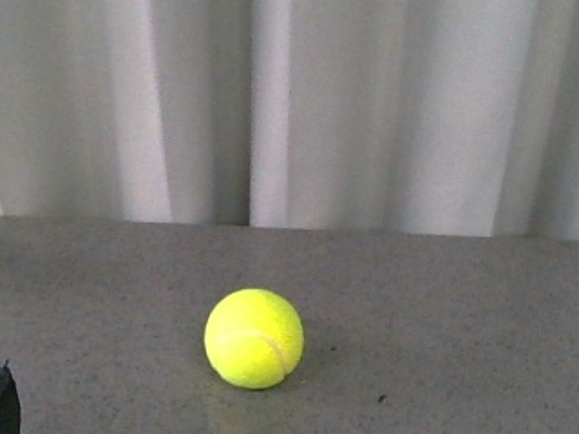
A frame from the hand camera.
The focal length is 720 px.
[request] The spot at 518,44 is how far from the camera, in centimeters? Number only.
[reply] 59.8
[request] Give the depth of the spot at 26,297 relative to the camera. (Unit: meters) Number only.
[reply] 0.583
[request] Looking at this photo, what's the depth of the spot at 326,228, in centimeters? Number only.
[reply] 71.6
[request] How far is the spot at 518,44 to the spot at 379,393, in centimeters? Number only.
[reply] 30.7
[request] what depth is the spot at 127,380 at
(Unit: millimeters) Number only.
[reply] 498
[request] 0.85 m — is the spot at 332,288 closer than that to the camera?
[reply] Yes.
